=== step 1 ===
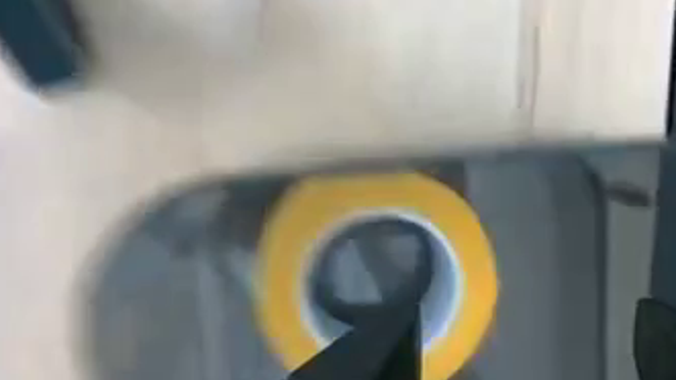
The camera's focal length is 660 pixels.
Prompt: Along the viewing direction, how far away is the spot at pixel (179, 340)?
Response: About 20.5 centimetres.

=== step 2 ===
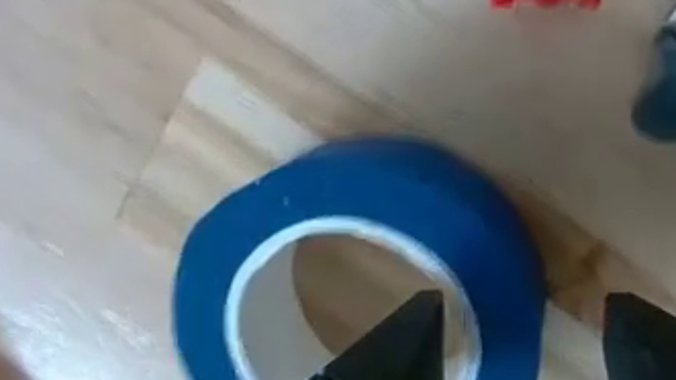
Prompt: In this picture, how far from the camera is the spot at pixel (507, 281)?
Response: The spot at pixel (507, 281) sits about 9.4 centimetres away.

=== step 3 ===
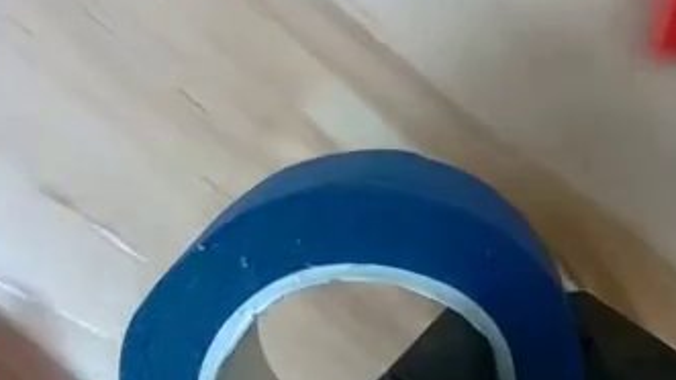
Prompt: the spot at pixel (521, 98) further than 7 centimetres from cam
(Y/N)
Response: Y

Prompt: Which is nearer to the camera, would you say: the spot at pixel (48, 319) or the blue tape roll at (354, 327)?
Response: The blue tape roll at (354, 327).

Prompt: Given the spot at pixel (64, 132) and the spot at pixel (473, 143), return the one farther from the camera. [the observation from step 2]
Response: The spot at pixel (64, 132), I'd say.

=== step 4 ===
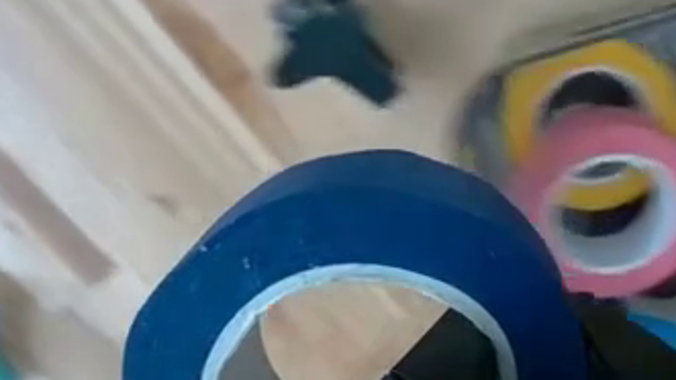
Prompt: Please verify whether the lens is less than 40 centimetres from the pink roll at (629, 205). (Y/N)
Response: Y

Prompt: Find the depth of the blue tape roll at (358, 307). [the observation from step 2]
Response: I'd estimate 12.5 centimetres.

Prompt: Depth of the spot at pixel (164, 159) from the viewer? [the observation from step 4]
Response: Roughly 28.7 centimetres.

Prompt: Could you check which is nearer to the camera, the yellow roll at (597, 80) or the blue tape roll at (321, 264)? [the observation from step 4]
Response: the blue tape roll

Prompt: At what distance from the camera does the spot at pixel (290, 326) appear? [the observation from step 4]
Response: It's about 30.5 centimetres away.

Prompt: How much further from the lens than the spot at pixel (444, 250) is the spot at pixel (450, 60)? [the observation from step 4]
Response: By about 17.2 centimetres.

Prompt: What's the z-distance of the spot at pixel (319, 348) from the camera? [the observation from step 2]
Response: I'd say 12.8 centimetres.

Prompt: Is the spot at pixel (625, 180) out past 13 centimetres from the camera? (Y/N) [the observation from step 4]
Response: Y

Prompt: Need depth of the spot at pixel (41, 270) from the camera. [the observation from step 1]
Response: Estimated at 19.8 centimetres.

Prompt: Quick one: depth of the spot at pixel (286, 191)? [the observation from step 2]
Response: The camera is 10.1 centimetres from the spot at pixel (286, 191).

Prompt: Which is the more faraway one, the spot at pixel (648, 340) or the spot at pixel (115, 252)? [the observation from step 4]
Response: That's the spot at pixel (115, 252).

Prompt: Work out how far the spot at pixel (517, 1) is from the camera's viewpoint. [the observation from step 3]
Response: About 11.5 centimetres.

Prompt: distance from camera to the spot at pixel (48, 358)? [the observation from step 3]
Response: The depth is 15.7 centimetres.

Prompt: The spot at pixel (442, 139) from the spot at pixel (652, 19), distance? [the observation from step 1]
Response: Looks like 7.9 centimetres.

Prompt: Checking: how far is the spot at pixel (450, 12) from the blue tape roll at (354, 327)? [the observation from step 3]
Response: About 6.4 centimetres apart.

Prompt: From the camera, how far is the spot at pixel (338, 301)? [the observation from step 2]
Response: It's roughly 12.6 centimetres from the lens.

